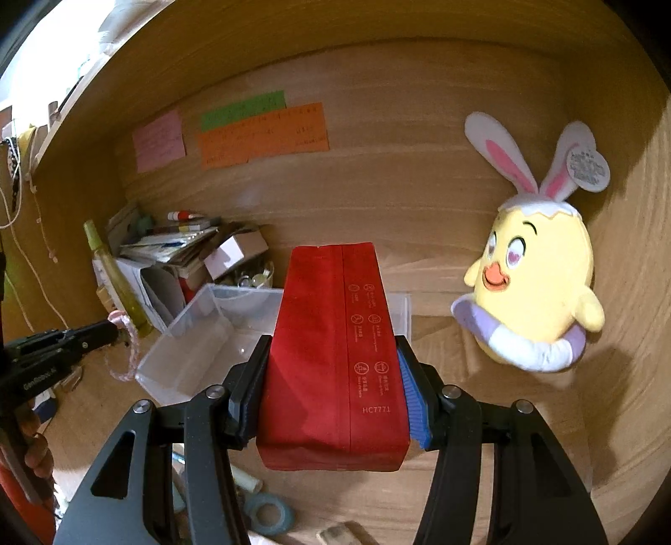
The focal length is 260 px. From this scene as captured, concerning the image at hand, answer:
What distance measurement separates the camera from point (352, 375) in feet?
0.300

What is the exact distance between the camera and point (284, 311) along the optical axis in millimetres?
119

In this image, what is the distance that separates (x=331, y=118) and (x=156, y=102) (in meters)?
0.296

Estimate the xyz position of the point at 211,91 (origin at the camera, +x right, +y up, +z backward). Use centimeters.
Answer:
(-17.2, 27.3, -27.5)

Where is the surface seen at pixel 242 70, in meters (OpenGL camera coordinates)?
(-0.118, 0.279, -0.248)

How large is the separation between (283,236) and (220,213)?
0.384ft

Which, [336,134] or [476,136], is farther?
[336,134]

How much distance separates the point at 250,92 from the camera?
270 mm

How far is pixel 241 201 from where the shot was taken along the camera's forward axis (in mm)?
370

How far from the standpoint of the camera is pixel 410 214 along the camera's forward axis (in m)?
0.316

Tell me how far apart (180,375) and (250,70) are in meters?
0.398

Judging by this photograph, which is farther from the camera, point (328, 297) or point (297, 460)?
point (328, 297)

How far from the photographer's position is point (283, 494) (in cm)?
16.5

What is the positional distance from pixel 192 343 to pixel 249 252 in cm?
14.7

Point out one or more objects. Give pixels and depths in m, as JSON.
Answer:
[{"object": "red pouch", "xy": [336, 356], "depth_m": 0.098}]

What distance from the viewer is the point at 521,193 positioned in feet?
0.718

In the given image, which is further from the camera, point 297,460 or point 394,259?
point 394,259

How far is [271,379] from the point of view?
0.294ft
